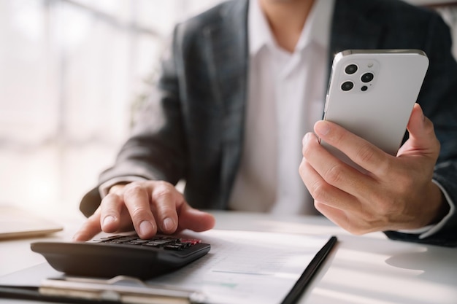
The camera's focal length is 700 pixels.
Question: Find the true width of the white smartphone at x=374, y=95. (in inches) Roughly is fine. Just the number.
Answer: 3

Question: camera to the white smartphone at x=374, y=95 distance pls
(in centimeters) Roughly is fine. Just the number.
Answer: 57

